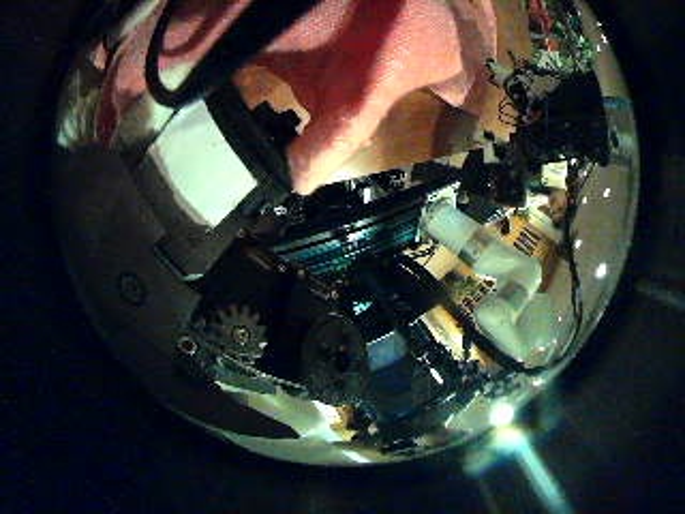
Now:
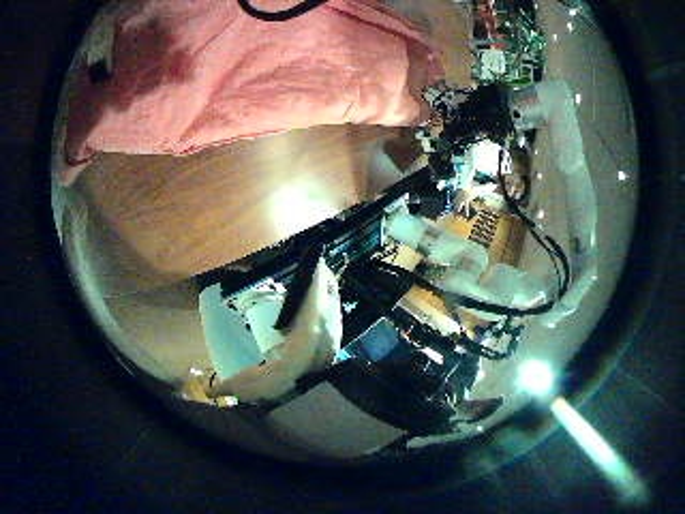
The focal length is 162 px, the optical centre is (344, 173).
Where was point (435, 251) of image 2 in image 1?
[480, 261]
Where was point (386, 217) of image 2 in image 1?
[427, 207]
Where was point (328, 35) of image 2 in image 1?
out of view
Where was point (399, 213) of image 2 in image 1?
[444, 204]
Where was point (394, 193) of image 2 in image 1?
[442, 179]
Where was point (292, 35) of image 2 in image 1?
out of view
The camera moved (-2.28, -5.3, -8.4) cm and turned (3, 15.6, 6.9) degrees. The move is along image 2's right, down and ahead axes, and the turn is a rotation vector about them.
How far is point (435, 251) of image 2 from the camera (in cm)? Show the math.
Match in image 1: (480, 261)
Lens distortion: too large to triangulate
Estimated depth ≈ 38.0 cm
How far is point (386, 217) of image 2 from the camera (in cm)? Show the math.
Match in image 1: (427, 207)
Lens distortion: small
With the camera's turn undone = (427, 207) rotated by (-3, -15.6, -6.9) degrees = (381, 205)
Disparity in y = 205 − 217 = -12 px
Pixels from centre = 205 − 173 = 32 px
Depth = (focal length × move down − pixels from centre × move ahead) ÷ disparity = (162 × (-5.3) − 32 × (-8.4)) ÷ (-12) = (-858.6 − (-268.8)) ÷ (-12) = -589.8 ÷ (-12) = 49.1 cm
